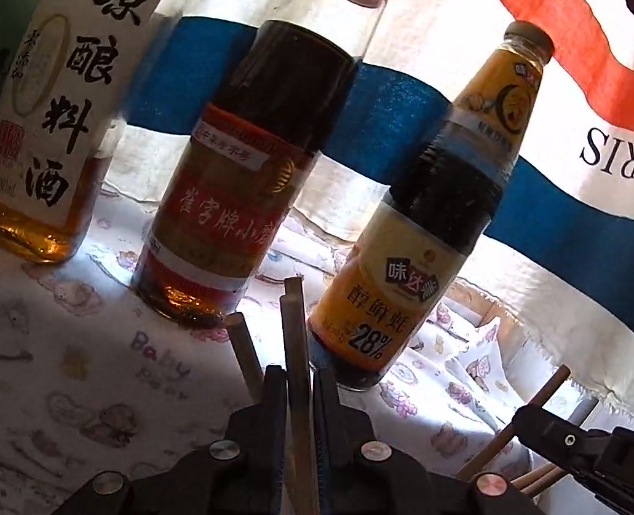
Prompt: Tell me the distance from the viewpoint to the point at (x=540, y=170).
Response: 9.6 inches.

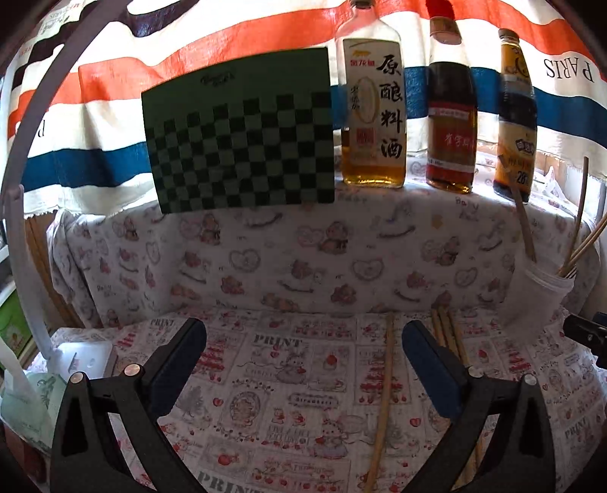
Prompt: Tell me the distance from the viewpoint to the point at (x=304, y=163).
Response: 6.8 inches.

